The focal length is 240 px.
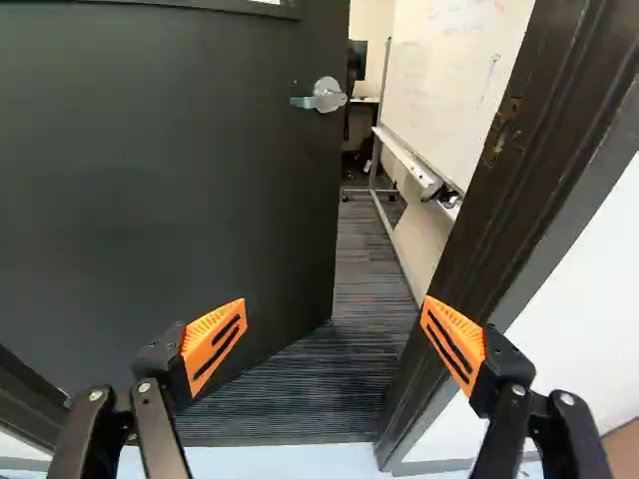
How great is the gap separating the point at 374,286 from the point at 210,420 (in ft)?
3.303

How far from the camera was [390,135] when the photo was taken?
5.489 ft

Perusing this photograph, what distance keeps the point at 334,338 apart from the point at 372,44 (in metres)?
3.270

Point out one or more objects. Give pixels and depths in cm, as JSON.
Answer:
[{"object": "dark door", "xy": [170, 180], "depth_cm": 53.1}, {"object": "whiteboard", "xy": [453, 80], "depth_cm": 90.4}]

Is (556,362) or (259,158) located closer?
(556,362)

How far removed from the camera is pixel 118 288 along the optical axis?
590 mm

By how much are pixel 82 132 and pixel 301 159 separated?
1.524 feet

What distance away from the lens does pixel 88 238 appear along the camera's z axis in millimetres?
504

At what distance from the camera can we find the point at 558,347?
36.2 centimetres

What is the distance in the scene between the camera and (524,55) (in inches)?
8.49

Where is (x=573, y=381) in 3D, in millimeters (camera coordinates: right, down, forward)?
(463, 246, 430)

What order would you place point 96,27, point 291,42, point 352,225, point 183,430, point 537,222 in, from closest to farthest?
point 537,222 → point 96,27 → point 291,42 → point 183,430 → point 352,225

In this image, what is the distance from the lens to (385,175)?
284.6 cm

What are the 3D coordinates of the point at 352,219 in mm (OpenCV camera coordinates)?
(223, -279, 2082)

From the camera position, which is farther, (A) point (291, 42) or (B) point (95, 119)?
(A) point (291, 42)

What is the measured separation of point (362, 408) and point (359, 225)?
4.501 ft

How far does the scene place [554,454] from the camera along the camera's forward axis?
3.66 inches

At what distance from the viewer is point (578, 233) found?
0.718 ft
